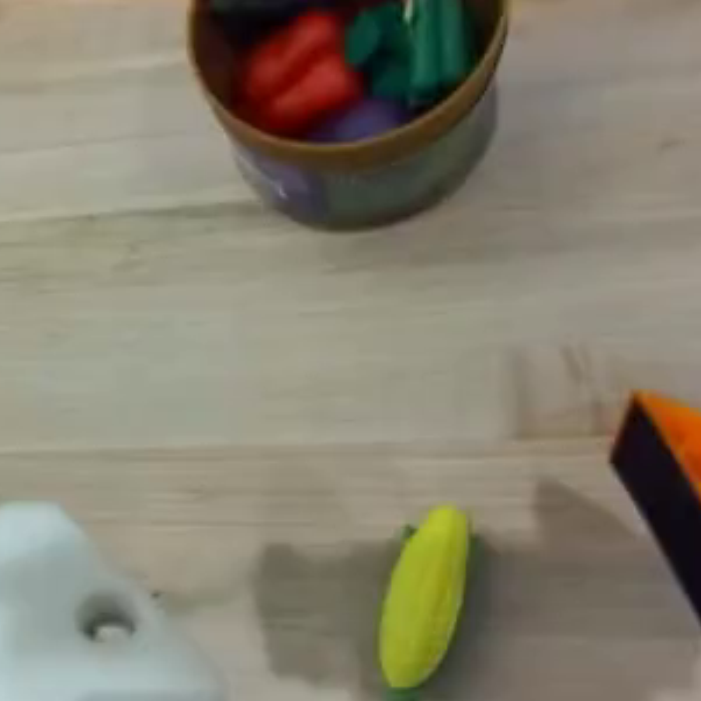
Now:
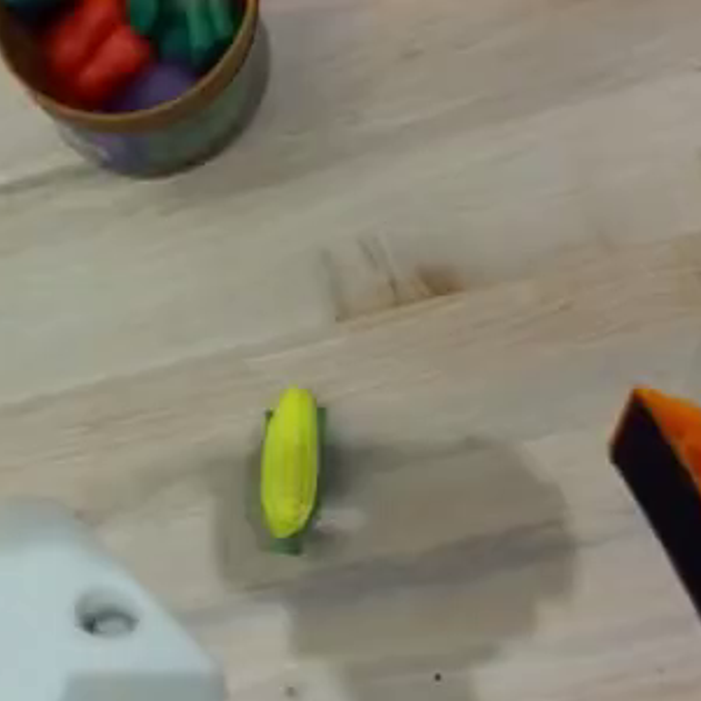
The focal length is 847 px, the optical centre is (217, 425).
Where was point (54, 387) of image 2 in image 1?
[167, 441]
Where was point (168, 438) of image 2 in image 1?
[283, 531]
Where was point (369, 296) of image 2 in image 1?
[562, 416]
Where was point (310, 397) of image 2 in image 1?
[465, 521]
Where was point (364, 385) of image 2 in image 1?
[534, 522]
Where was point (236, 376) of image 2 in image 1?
[378, 475]
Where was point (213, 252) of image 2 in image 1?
[381, 326]
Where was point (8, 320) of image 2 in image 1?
[134, 355]
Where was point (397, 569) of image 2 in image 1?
out of view
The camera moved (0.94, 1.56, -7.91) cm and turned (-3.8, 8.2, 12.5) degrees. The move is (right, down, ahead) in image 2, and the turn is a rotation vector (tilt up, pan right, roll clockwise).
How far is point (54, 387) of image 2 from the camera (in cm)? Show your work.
In image 1: (167, 441)
Lens distortion: small
Corrected for the turn = (167, 441) rotated by (3.8, -8.2, -12.5) degrees = (43, 409)
Parallax in y = 409 - 387 = 22 px
Pixels from centre = 409 - 425 = -16 px
Depth = (focal length * move down - pixels from centre * move ahead) / parallax = (847 * 1.56 - (-16) * (-7.91)) / 22 = (1321.32 - 126.56) / 22 = 1194.76 / 22 = 54.3 cm
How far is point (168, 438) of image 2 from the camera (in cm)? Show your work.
In image 1: (283, 531)
Lens distortion: small
Corrected for the turn = (283, 531) rotated by (3.8, -8.2, -12.5) degrees = (178, 471)
Parallax in y = 471 - 438 = 33 px
Pixels from centre = 471 - 425 = 46 px
Depth = (focal length * move down - pixels from centre * move ahead) / parallax = (847 * 1.56 - 46 * (-7.91)) / 33 = (1321.32 - (-363.86)) / 33 = 1685.18 / 33 = 51.1 cm
